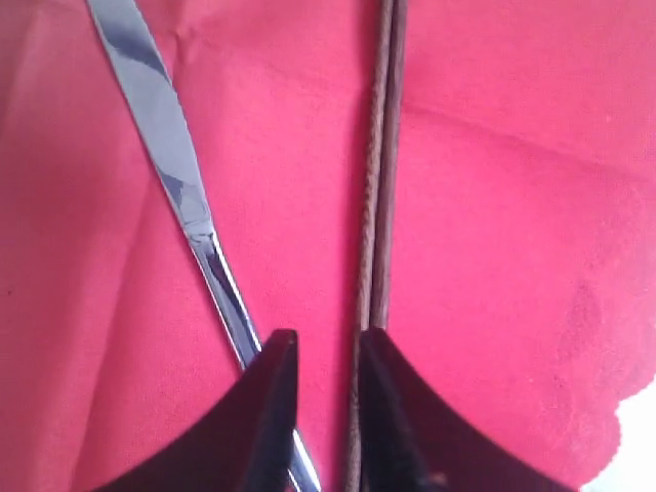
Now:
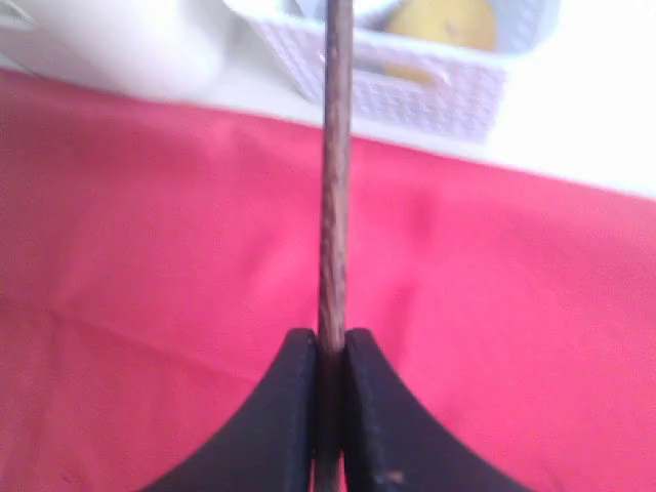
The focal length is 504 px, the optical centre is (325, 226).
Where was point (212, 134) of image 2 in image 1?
out of view
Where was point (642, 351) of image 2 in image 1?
out of view
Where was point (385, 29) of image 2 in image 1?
out of view
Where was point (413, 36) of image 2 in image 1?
out of view
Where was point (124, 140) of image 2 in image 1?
out of view
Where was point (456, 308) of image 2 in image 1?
out of view
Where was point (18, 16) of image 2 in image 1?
out of view
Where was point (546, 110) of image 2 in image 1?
out of view
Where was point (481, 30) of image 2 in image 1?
out of view
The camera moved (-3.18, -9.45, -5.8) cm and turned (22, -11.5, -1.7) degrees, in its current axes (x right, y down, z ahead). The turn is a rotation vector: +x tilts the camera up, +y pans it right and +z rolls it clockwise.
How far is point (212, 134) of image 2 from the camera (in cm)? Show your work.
Match in image 1: out of view, so can't triangulate
Estimated depth: about 30.2 cm
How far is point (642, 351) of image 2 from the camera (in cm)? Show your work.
Match in image 1: out of view, so can't triangulate
Estimated depth: about 23.2 cm
